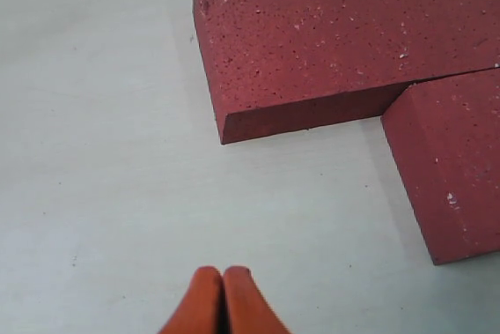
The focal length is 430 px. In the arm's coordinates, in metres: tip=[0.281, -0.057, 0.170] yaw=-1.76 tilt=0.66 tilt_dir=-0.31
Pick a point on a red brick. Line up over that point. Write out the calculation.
Red brick: pixel (442, 125)
Going straight down, the gripper lands at: (194, 310)
Offset right in the picture ≈ 0.162 m
Offset up in the picture ≈ 0.120 m
Picture right, in the arm's axes = (cos(yaw), sin(yaw)) = (cos(-1.76), sin(-1.76)) = (-0.188, -0.982)
Picture up, in the arm's axes = (-sin(yaw), cos(yaw)) = (0.982, -0.188)
Move = offset right * picture right + offset up * picture up = 0.162 * (-0.188, -0.982) + 0.120 * (0.982, -0.188) = (0.087, -0.182) m
New position = tip + move = (0.281, -0.057) + (0.087, -0.182) = (0.368, -0.239) m
Length of the move = sqrt(0.087^2 + (-0.182)^2) = 0.202 m
Already lined up (within 0.02 m)? 0.202 >= 0.02, so no
